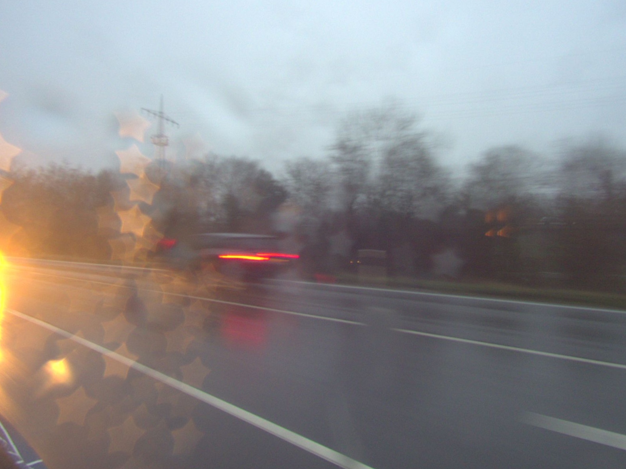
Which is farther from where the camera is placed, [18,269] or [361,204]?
[361,204]

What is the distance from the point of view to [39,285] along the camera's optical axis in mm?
12226

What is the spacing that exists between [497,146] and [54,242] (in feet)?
148

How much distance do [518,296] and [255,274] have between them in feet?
20.4

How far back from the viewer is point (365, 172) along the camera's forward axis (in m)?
27.1

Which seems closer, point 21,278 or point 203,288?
point 203,288

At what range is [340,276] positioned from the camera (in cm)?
1337

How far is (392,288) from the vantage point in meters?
10.2

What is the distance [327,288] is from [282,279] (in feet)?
4.59

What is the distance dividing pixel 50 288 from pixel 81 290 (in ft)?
4.75

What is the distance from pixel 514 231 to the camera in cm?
1712

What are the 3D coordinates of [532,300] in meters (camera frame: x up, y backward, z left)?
(-1.48, -9.03, -5.05)

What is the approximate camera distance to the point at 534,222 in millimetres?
18085

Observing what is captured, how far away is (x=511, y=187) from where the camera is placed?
17356 mm

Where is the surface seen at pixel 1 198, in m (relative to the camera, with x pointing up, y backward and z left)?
(6.09, -67.56, 53.40)

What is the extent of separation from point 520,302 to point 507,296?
1.13ft

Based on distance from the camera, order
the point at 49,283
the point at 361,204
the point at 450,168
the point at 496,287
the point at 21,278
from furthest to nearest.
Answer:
the point at 361,204 > the point at 450,168 > the point at 21,278 > the point at 49,283 > the point at 496,287

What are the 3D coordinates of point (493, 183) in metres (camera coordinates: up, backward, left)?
(2.43, -19.44, -8.93)

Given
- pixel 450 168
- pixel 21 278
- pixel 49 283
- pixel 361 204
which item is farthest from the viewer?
pixel 361 204

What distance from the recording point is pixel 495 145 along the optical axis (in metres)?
29.1

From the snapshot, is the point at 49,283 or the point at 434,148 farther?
the point at 434,148

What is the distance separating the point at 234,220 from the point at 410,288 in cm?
2359

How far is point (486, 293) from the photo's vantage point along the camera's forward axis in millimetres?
9632
